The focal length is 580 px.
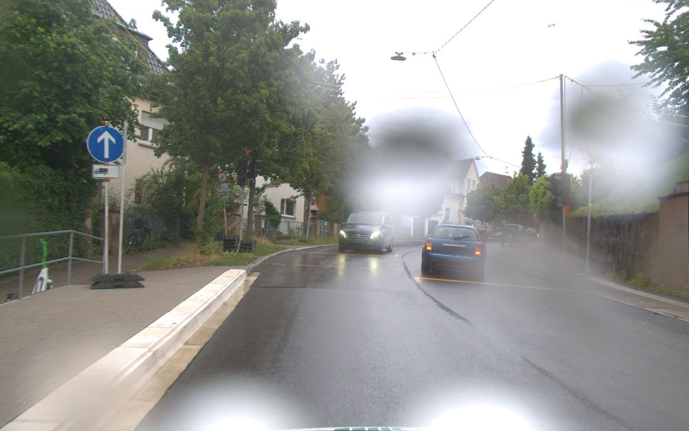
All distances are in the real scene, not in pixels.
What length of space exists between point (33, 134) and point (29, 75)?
5.16 ft

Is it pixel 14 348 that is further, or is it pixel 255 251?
pixel 255 251

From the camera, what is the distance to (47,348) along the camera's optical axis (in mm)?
5379

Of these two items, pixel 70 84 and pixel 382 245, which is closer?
pixel 70 84

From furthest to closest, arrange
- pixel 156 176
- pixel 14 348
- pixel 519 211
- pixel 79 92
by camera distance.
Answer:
1. pixel 519 211
2. pixel 156 176
3. pixel 79 92
4. pixel 14 348

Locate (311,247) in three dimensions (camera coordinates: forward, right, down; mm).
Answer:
(28593, -1899, 1676)

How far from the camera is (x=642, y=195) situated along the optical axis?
65.3 ft

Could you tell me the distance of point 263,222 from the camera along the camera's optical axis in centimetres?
3503

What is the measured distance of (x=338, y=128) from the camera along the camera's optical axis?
33.5 metres

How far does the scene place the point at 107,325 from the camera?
6.53 m

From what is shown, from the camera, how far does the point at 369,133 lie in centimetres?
3843

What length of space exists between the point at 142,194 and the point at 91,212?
7308 mm

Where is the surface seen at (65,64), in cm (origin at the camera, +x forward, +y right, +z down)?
(1514, -744, -368)

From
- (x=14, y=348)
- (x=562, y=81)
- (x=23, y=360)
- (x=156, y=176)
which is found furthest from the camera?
(x=156, y=176)

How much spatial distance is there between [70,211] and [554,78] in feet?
48.9

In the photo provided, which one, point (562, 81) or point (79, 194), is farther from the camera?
point (562, 81)

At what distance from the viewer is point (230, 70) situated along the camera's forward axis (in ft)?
47.0

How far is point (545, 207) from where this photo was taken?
2735 cm

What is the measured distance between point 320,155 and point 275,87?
21819 millimetres

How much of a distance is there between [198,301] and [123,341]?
261cm

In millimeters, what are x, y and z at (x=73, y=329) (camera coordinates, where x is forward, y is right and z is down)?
(6298, -3004, 1212)

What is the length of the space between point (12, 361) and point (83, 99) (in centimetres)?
1190

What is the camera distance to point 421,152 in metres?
76.2
